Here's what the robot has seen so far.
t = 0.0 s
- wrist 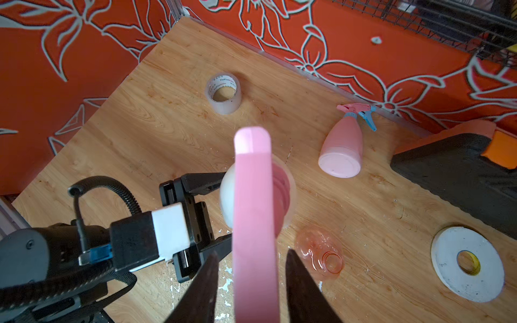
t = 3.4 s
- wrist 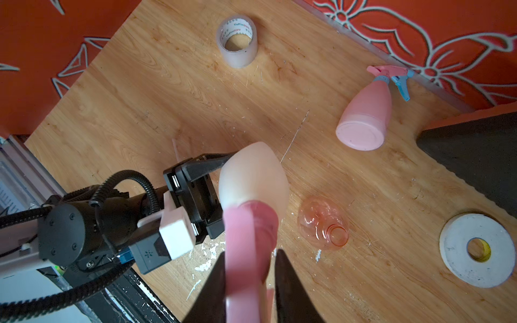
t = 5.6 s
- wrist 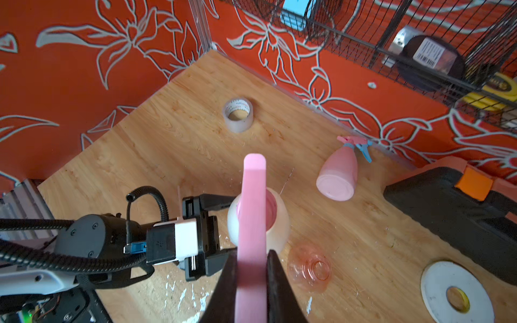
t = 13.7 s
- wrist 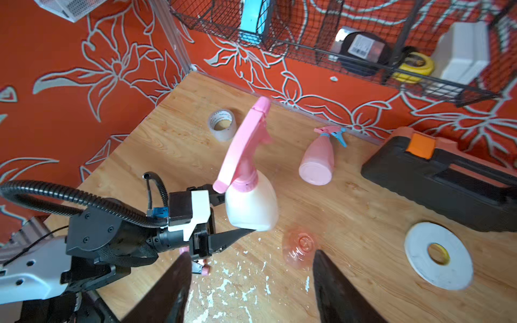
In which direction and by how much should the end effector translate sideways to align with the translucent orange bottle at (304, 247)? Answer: right: 12.4 cm
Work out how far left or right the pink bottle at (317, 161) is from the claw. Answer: right: 15.5 cm
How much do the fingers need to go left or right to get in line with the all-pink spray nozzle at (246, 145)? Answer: left: 0.7 cm
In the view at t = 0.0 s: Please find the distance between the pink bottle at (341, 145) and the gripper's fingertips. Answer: 32.7 cm
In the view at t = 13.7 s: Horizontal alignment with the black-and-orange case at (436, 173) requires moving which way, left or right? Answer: right
